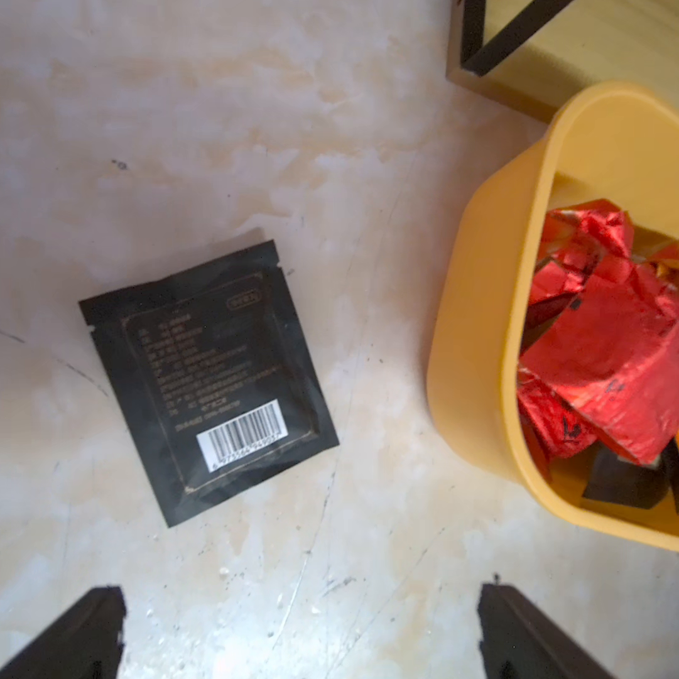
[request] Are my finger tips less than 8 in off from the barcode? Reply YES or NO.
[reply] YES
